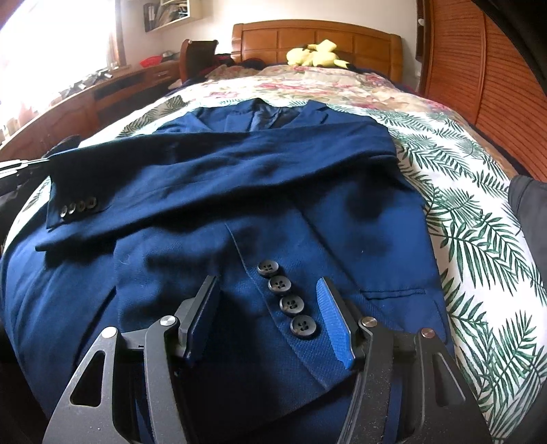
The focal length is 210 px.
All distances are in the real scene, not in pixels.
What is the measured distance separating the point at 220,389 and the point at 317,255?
97mm

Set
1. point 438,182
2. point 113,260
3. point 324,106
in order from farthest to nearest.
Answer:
point 324,106 > point 438,182 > point 113,260

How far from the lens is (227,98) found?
586 millimetres

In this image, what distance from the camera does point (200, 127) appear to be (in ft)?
1.101

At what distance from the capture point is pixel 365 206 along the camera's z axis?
166 mm

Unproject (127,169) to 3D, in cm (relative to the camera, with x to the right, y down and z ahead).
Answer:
(-14.9, -6.1, 18.2)

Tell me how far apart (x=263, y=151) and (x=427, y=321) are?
21.3 cm

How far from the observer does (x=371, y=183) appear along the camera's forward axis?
183 mm

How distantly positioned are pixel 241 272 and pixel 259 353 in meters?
0.050

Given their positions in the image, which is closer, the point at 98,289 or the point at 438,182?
the point at 98,289

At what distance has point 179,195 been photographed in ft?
0.511

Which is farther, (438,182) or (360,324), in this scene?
(438,182)

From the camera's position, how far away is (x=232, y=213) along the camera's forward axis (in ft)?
0.499

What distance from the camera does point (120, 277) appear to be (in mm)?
107

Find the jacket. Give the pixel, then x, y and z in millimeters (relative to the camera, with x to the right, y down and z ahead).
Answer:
(205, 191), at (-47, -27, 155)

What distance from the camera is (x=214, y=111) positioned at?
431 mm

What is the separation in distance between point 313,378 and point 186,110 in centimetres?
65.1

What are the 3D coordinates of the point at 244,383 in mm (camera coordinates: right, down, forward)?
(-10, 71, 76)

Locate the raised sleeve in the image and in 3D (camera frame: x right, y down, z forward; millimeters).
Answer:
(219, 154), at (-49, -75, 205)
